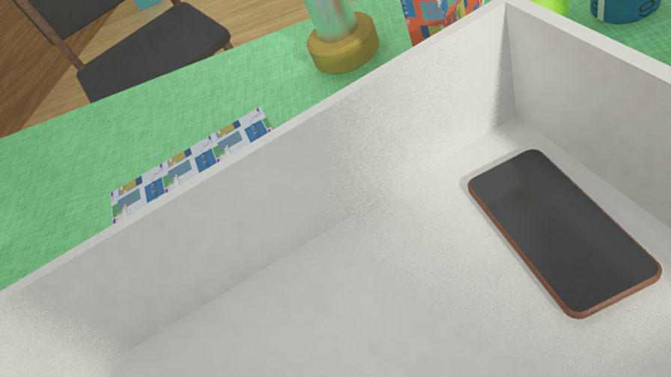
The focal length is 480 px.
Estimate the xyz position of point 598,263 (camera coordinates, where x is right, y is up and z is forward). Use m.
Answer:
(0.177, -0.051, 0.324)

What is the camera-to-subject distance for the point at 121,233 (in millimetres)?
347

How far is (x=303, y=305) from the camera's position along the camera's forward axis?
0.392m

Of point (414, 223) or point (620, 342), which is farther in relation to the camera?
point (414, 223)

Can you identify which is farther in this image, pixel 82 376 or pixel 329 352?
pixel 82 376

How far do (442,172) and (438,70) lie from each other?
0.097 metres

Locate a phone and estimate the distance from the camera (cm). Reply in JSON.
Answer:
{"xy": [563, 235], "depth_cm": 34.5}

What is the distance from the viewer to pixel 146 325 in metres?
0.414

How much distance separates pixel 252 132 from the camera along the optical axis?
0.510 meters

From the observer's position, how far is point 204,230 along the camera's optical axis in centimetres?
37.6

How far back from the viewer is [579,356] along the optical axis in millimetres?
300

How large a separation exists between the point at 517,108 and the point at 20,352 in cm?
46.0

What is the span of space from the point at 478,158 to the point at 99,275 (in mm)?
324

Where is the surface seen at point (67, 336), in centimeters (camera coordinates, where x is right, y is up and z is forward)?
(-21.4, -11.9, 38.6)

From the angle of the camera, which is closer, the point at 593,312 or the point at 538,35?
the point at 593,312

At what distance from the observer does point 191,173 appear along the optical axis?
1.643 ft

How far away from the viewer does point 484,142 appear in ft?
1.429

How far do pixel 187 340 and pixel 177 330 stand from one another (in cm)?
1.8
